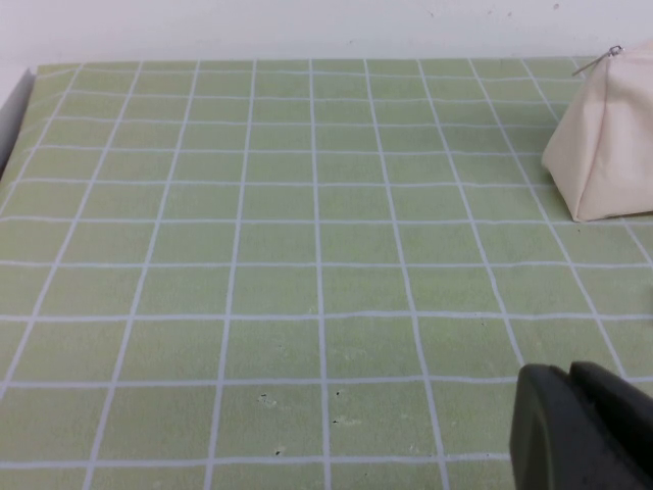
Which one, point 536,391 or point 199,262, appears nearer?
point 536,391

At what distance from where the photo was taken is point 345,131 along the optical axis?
0.46 meters

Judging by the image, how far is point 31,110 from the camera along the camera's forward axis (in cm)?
48.0

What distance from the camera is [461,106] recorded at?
0.50 m

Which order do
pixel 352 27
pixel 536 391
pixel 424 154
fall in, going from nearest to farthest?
pixel 536 391, pixel 424 154, pixel 352 27

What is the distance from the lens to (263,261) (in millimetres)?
351

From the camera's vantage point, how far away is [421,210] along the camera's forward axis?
0.39 meters

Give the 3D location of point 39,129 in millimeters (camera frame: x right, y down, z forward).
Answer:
(-208, -91, 456)

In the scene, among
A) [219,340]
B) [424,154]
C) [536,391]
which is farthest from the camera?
[424,154]

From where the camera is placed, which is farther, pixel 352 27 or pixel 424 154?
pixel 352 27

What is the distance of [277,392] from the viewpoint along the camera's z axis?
284mm

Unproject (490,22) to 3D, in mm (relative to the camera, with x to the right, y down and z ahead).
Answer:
(154, -212, 570)

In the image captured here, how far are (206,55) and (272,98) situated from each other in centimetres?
10.9

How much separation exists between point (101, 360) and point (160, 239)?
9.1cm

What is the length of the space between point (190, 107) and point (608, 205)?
30.9 cm

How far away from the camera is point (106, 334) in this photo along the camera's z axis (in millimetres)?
308

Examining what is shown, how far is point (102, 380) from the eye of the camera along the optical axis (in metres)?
0.29

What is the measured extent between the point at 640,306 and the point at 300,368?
18.6 cm

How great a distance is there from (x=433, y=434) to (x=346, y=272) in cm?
10.8

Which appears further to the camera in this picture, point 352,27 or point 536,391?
point 352,27

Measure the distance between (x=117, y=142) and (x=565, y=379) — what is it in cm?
40.1

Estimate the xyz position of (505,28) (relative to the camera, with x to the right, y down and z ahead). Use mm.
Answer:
(169, -208, 574)

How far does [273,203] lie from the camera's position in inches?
15.45
